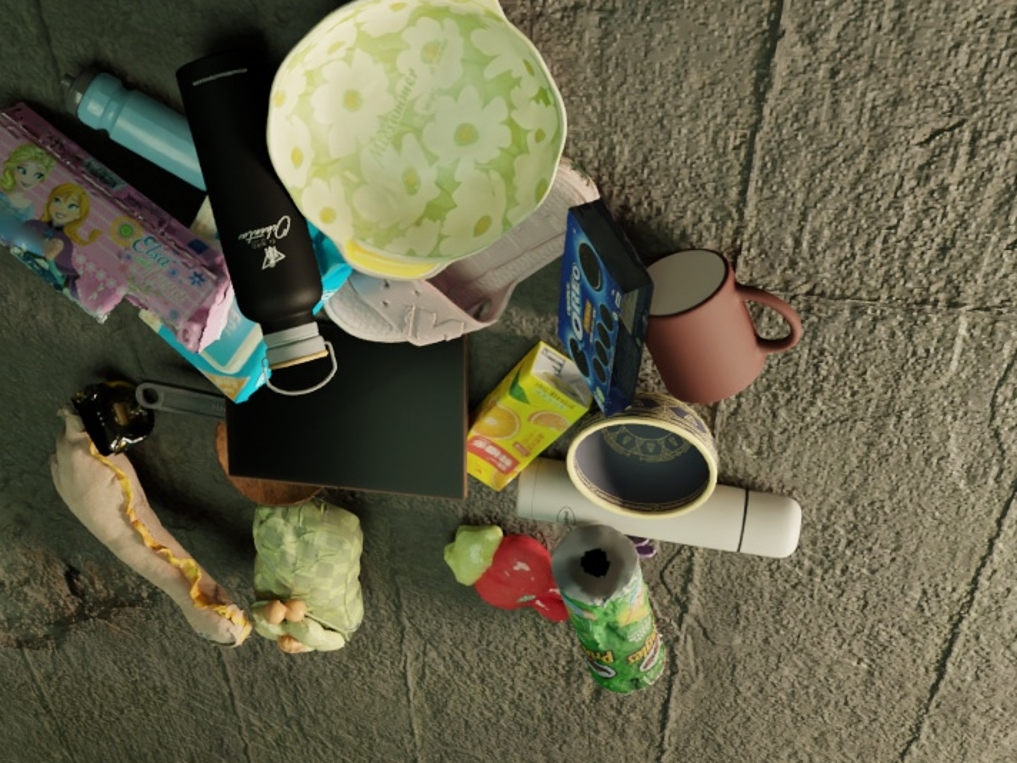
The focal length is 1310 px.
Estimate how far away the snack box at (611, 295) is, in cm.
90.8
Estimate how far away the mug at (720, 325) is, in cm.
90.7
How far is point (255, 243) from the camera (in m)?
0.863
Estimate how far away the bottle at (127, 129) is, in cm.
94.7
